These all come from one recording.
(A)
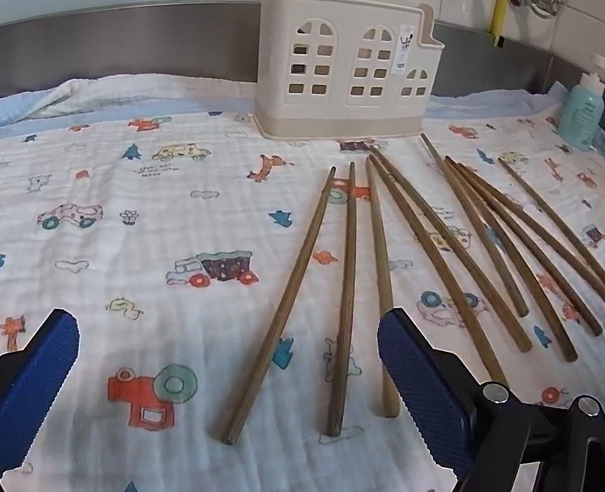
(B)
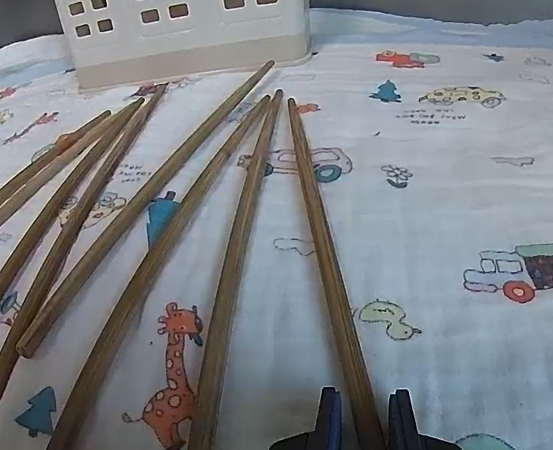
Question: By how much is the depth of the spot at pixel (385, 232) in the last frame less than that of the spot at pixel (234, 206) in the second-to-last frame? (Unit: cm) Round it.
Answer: 10 cm

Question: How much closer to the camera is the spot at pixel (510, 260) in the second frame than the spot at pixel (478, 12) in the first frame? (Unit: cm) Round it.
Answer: 33 cm

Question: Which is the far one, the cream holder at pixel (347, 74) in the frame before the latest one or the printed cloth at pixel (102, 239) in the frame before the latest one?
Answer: the cream holder

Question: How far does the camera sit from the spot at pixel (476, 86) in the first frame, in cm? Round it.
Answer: 56 cm

